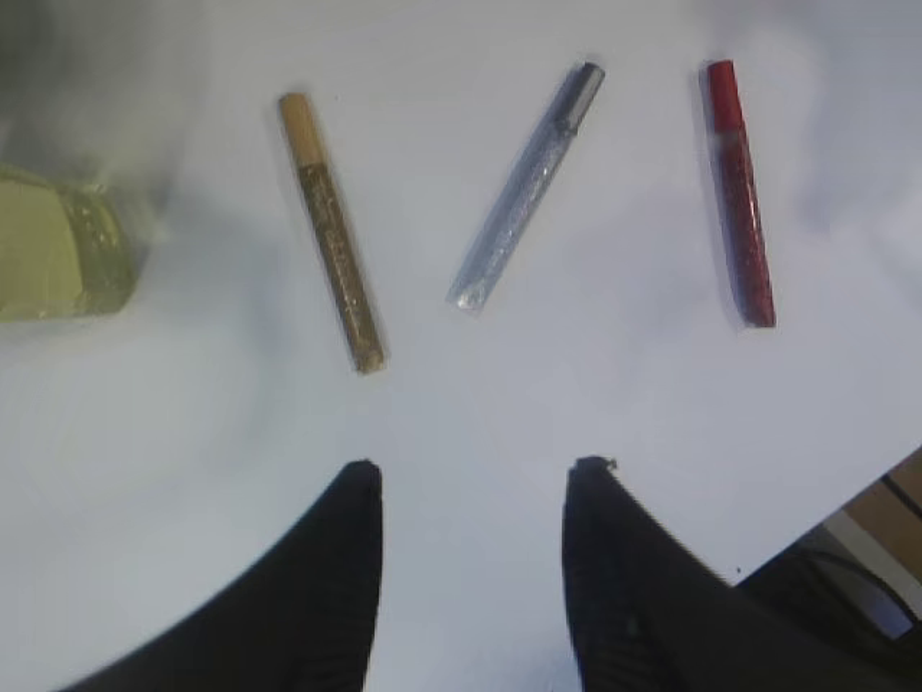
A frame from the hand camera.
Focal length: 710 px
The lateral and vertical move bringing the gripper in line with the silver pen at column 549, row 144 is 1.5 inches to the right and 1.2 inches up.
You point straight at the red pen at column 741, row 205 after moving 5.2 inches to the right and 0.1 inches up.
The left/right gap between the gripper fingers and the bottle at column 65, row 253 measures 5.7 inches to the left.
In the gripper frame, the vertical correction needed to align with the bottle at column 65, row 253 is 0.2 inches up.
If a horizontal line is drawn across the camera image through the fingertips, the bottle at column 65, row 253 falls above it.
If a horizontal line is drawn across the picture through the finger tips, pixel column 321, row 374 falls above it.
